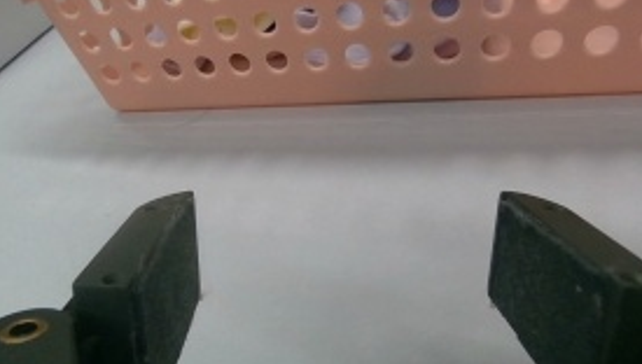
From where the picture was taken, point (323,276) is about 5.6 in away.
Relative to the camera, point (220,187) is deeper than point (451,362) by 2.4 in.
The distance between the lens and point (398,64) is 6.9 in.
